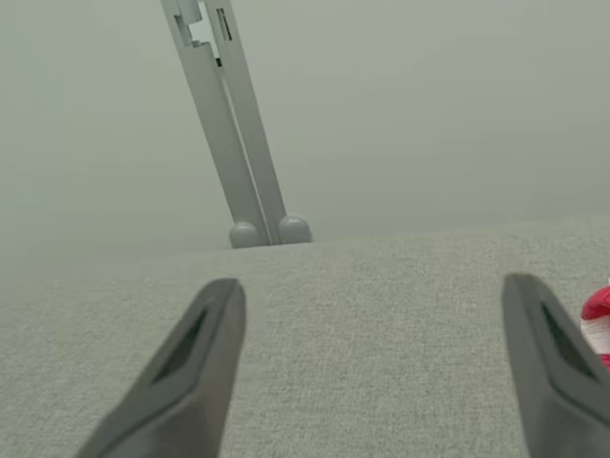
From this vantage point, how far off is the spot at (594, 152)? Reply in plain English.

About 28.4 in from the camera.

How far from the camera would you say the spot at (336, 112) is? Reply in plain English.

Somewhere near 30.1 in.

Report the depth value at the spot at (432, 343). Reply in plain English.

The spot at (432, 343) sits about 13.1 in away.

What's the depth of the spot at (100, 252) in this frame? Reply in plain English.

The camera is 36.4 in from the spot at (100, 252).

What depth would a depth sensor at the camera report for the spot at (219, 121)? Reply in plain English.

31.6 in, roughly.

What distance is the spot at (122, 214) from the camera at? Reply in plain English.

I'd estimate 35.1 in.

